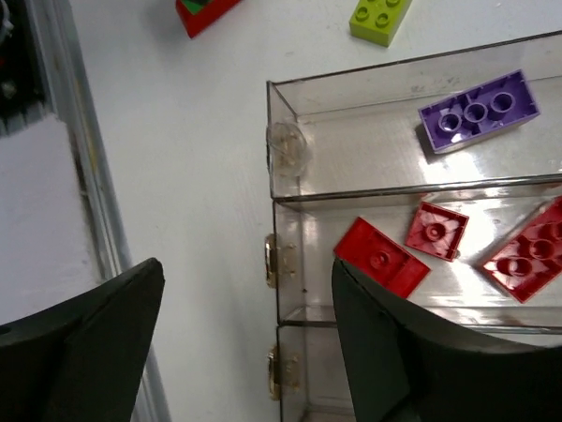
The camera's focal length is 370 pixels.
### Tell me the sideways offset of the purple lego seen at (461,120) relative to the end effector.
right by 14.1cm

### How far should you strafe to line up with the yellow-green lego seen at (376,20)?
right by 8.6cm

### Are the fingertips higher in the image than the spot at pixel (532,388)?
yes

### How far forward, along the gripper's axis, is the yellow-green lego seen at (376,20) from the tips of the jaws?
~19.9cm

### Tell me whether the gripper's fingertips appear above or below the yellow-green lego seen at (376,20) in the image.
below

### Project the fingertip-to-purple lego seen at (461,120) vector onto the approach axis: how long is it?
~13.2cm

